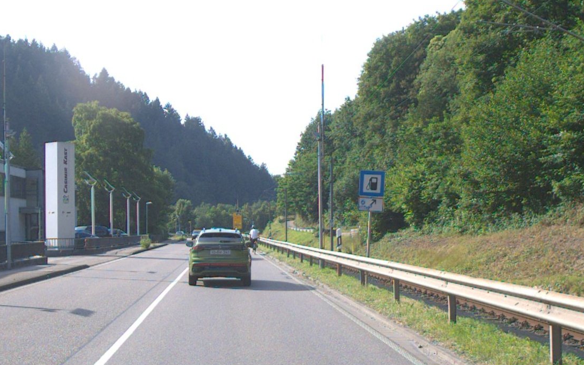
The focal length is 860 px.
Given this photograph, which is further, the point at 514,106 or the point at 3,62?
the point at 514,106

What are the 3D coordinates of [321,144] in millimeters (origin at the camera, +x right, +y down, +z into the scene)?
(1014, -1228, 29606)

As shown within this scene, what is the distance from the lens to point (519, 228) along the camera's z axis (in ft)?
136

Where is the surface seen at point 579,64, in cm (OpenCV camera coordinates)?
(1143, -447, 3512)

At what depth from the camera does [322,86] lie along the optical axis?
2968 centimetres

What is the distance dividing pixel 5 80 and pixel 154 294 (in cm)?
1257

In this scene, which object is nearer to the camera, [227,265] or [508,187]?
[227,265]

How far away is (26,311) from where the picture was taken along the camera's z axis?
15.5 meters

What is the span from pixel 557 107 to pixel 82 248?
2635cm

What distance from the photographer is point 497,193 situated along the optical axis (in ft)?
149

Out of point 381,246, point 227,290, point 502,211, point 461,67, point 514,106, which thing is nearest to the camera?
point 227,290

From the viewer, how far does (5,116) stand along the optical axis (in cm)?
2863

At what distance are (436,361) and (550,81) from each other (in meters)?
31.0

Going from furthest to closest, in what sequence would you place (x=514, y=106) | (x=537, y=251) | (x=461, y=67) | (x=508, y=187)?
(x=461, y=67), (x=508, y=187), (x=514, y=106), (x=537, y=251)

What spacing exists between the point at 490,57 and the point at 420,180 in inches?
357

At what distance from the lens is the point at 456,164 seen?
47.0m

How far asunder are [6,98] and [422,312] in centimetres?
1953

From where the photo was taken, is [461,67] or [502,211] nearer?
[502,211]

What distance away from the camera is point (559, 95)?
36528mm

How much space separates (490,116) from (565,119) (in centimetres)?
525

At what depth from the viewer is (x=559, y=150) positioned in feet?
119

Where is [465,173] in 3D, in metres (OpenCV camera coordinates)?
(9.10, -0.43, 45.93)

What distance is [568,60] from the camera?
41.6 meters
